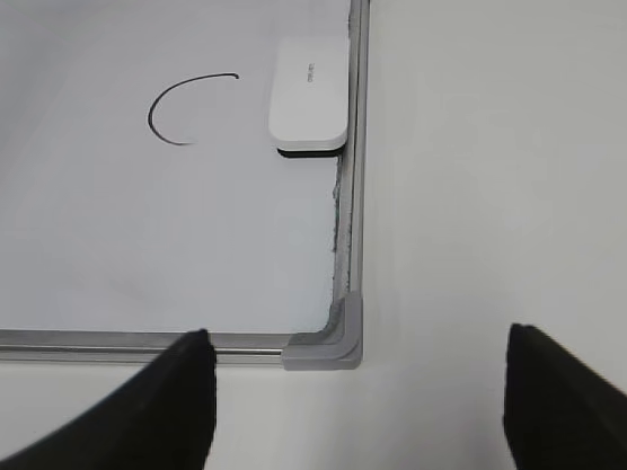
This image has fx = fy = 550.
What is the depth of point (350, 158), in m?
0.428
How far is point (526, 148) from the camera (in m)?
0.441
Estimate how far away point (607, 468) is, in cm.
7.7
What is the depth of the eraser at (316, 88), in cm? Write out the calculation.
Physical span ≈ 6.2 cm
Opposite edges: (272, 88), (348, 89)
Apparent span = √((348 - 272)² + (89 - 88)²) = 76 px
Depth = focal length · physical span / apparent span = 550 · 6.2 / 76 = 44.9 cm
